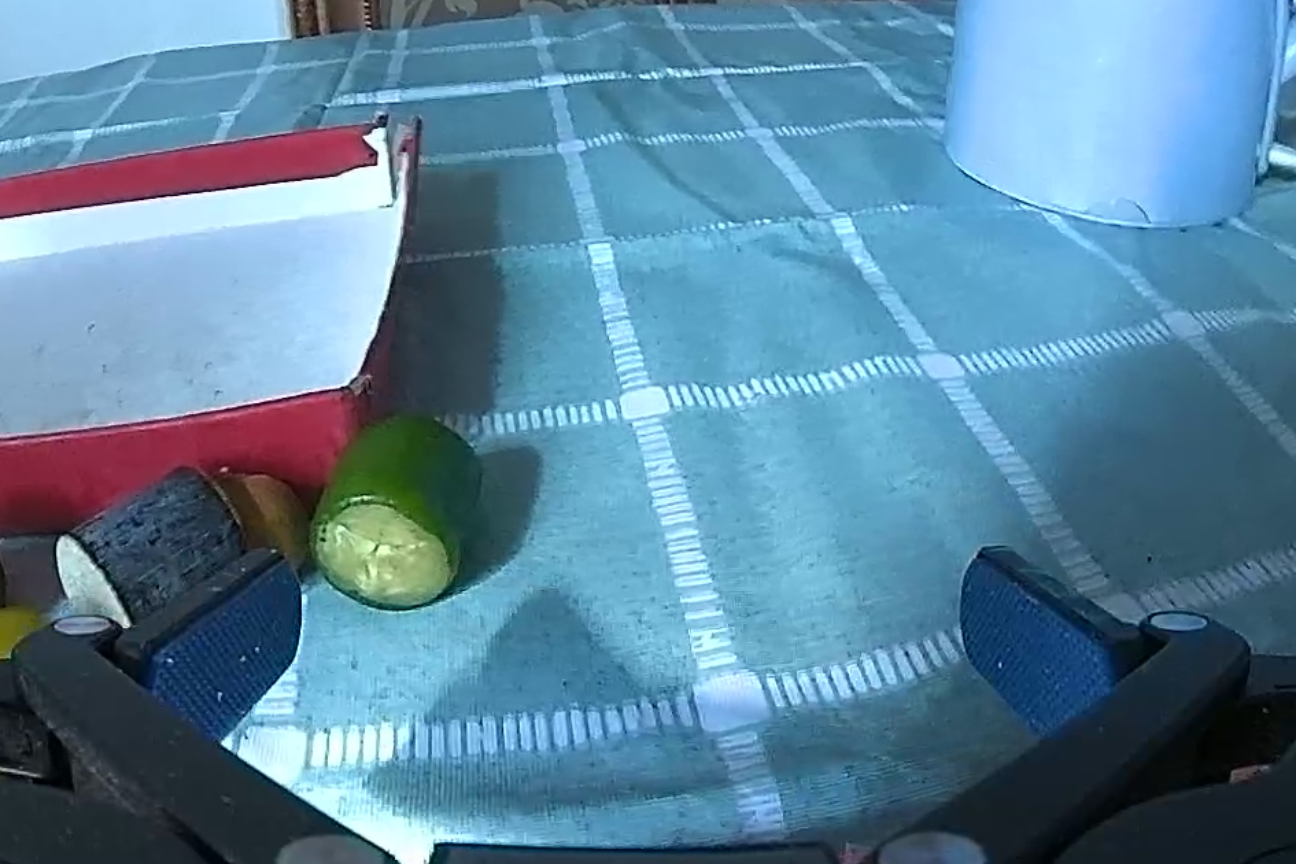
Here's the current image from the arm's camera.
### Can you tell how far the white electric kettle at <1126, 29> is from the camera?
14 inches

### depth of the green cut fruit at <395, 517>
8 inches

### Would a 2.6 inches slot accommodate the green cut fruit at <395, 517> widthwise? Yes or no?
yes

